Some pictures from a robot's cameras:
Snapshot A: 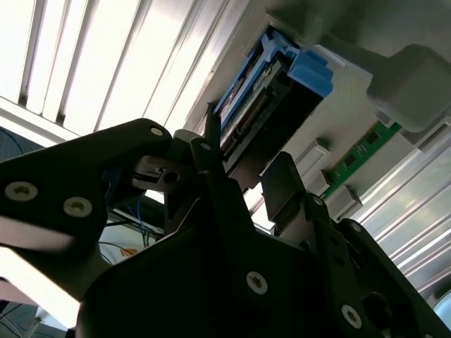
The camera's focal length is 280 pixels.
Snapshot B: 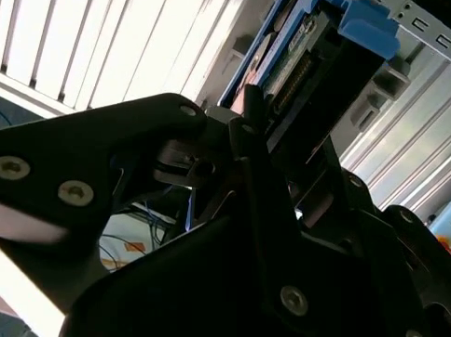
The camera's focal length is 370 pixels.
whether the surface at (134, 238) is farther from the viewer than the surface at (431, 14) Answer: Yep.
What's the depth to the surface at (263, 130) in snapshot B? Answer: 12.2 cm.
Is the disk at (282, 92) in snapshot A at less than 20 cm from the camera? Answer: Yep.
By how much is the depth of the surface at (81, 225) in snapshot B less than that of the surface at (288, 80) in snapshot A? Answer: 3.9 cm.
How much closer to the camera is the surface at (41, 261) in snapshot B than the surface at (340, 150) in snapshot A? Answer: 21.2 cm.
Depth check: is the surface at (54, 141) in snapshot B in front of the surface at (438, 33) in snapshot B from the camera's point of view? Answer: Yep.
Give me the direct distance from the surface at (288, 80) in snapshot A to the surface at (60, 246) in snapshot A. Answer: 9.2 cm.
